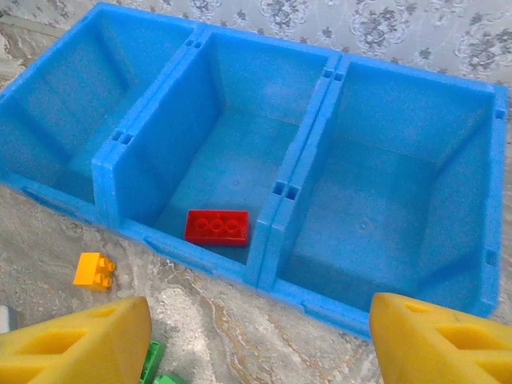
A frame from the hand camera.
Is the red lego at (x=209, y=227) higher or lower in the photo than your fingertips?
Higher
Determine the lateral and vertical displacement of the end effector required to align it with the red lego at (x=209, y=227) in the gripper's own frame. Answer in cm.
Left: 5.0 cm, down: 10.0 cm
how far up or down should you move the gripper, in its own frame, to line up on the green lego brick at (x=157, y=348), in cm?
Down: 16.9 cm
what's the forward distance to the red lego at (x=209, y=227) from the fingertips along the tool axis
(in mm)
210 mm
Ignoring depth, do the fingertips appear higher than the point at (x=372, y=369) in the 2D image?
Yes
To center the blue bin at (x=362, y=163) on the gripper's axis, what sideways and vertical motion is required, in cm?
Right: 12.6 cm, down: 5.7 cm
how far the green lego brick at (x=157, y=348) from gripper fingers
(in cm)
22.5 cm
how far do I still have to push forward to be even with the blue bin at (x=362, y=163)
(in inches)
11.2 in
